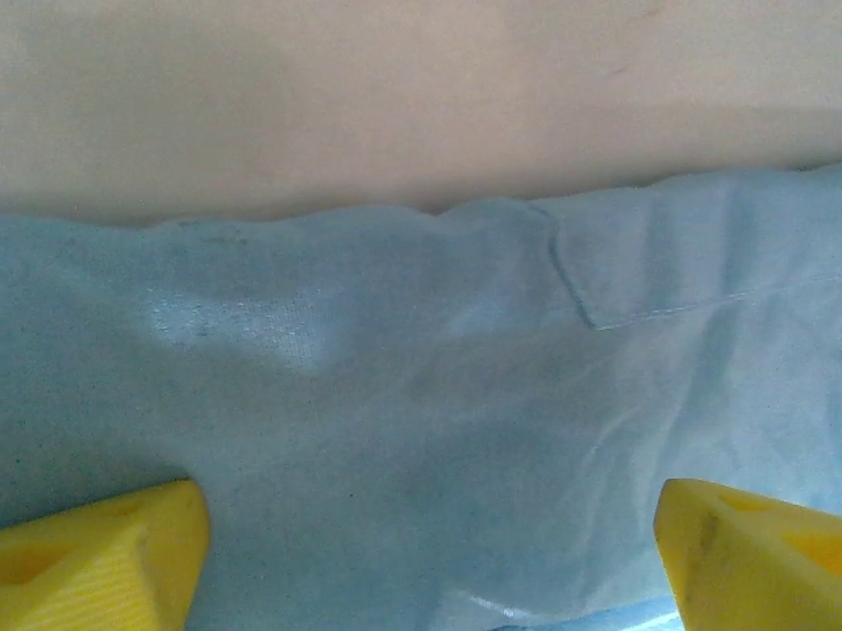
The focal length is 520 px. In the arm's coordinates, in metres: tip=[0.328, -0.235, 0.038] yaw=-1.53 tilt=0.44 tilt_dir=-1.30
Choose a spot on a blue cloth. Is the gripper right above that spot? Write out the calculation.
Blue cloth: at (430, 417)
Where the gripper would land: (404, 469)
Offset right in the picture ≈ 0.006 m
Offset up in the picture ≈ 0.011 m
Picture right, in the arm's axes = (cos(yaw), sin(yaw)) = (cos(-1.53), sin(-1.53)) = (0.041, -0.999)
Picture up, in the arm's axes = (-sin(yaw), cos(yaw)) = (0.999, 0.041)
Move = offset right × picture right + offset up × picture up = 0.006 × (0.041, -0.999) + 0.011 × (0.999, 0.041) = (0.011, -0.006) m
New position = tip + move = (0.328, -0.235) + (0.011, -0.006) = (0.339, -0.241) m
Length of the move = √(0.011² + (-0.006)²) = 0.013 m
Lined up (within 0.02 m)? 0.013 < 0.02, so yes
